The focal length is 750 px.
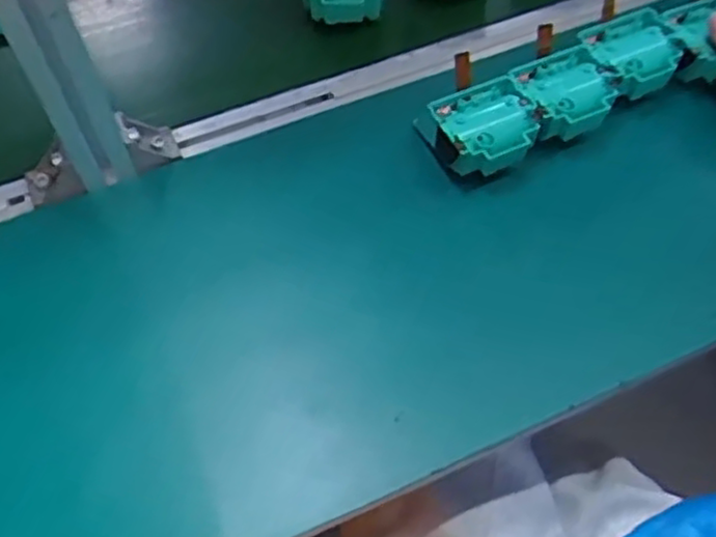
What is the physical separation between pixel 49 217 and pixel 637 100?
1.499 ft

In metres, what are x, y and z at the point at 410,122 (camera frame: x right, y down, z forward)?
(0.042, -0.118, 0.608)

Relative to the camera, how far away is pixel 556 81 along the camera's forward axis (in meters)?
0.573

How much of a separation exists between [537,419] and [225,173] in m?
0.296

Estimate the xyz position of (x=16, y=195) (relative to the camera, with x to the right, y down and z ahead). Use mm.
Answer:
(-268, -57, 589)

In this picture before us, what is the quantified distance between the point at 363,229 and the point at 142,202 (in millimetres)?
167

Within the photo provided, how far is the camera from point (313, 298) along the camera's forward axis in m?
0.552

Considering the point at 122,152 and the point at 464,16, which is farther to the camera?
the point at 464,16

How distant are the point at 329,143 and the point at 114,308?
21.4cm

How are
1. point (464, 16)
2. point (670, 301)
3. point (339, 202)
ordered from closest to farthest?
point (670, 301) < point (339, 202) < point (464, 16)

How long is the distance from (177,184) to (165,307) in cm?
10.3

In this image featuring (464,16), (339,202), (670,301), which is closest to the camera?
(670,301)

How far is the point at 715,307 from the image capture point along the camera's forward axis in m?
0.517

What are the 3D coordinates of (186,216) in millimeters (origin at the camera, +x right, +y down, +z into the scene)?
(-129, -39, 566)

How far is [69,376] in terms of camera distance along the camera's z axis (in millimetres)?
532

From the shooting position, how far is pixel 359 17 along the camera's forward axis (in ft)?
2.207

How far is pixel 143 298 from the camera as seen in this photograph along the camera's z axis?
532 mm

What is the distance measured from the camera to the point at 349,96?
630 millimetres

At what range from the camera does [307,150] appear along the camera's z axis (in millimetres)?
604

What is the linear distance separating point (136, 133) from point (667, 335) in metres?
0.418

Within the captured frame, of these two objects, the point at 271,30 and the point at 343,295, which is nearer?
the point at 343,295

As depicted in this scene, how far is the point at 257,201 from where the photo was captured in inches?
22.55

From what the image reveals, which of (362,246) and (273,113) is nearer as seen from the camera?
(362,246)
